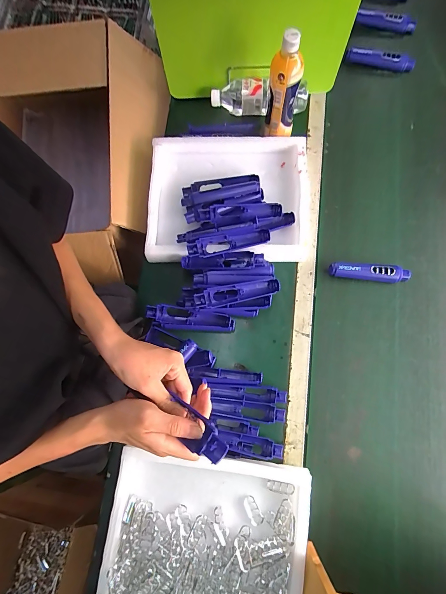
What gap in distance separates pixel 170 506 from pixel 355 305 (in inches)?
21.79

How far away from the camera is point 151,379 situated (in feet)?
1.120

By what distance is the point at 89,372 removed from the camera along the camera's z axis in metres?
0.440

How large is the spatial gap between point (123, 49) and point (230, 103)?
32.6 cm

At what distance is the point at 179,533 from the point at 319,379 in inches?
15.90

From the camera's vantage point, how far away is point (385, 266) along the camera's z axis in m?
0.644

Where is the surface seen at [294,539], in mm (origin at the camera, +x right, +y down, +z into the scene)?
(128, 437, 476)

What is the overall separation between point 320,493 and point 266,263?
0.484 meters

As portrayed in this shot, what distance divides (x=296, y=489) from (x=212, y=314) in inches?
14.64

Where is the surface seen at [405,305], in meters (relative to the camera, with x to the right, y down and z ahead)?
(0.403, 0.025, 0.637)

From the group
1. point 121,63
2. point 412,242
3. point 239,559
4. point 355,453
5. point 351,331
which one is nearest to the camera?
point 239,559

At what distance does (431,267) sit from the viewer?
65.6 cm

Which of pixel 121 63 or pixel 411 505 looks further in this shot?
pixel 121 63

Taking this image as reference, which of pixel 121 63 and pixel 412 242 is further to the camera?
pixel 121 63

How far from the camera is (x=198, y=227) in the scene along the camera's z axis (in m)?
0.679

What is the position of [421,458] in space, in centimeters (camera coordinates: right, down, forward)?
(39.2, 32.1, 53.5)

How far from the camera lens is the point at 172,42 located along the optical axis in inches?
29.18

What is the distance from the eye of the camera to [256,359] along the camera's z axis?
2.038 ft

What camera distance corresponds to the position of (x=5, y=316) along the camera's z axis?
0.307 m

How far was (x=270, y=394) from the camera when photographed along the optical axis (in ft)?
1.934

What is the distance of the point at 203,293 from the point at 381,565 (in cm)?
59.3

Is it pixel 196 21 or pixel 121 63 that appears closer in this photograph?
pixel 196 21

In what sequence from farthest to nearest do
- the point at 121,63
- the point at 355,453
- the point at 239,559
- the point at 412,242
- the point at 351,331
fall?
the point at 121,63
the point at 412,242
the point at 351,331
the point at 355,453
the point at 239,559
